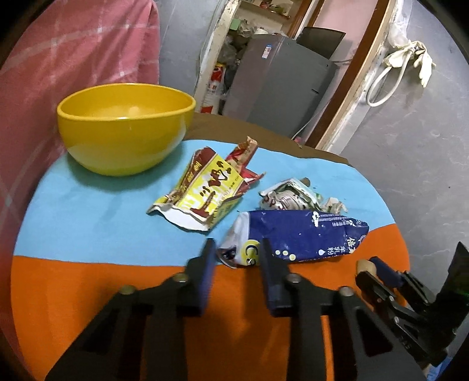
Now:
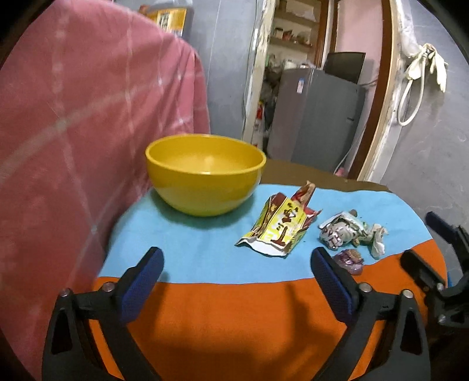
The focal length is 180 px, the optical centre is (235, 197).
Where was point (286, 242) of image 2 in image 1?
[210, 213]
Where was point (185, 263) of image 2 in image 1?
[86, 236]
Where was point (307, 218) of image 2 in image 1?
[243, 183]
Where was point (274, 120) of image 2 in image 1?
[233, 83]
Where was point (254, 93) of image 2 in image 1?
[213, 50]
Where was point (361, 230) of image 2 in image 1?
[314, 203]
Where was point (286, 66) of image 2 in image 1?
[256, 32]
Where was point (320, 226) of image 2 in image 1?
[261, 194]
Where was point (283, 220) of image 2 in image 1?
[210, 183]
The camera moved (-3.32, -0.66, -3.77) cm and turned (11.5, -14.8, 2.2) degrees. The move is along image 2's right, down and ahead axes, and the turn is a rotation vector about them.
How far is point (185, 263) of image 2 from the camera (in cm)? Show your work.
In image 1: (86, 236)
Lens distortion: too large to triangulate
Depth ≈ 14.3 cm
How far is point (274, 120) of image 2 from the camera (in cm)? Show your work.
In image 1: (233, 83)
Lens distortion: too large to triangulate
Depth ≈ 139.3 cm
